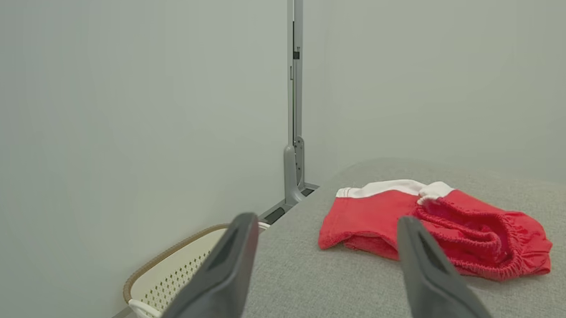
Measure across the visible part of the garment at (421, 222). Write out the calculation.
Real size ≈ 24.0 cm
Endpoints: (331, 206), (551, 246)
Apparent size = √((551 − 331)² + (246 − 206)²) = 224 px
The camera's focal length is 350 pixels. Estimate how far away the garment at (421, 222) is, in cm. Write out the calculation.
Depth = focal length × real size / apparent size = 350 × 24.0 / 224 = 37.5 cm
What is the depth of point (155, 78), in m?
0.599
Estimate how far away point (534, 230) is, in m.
0.328
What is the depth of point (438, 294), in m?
0.079
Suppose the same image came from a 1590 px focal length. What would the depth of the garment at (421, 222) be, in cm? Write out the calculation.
Depth = focal length × real size / apparent size = 1590 × 24.0 / 224 = 170.4 cm
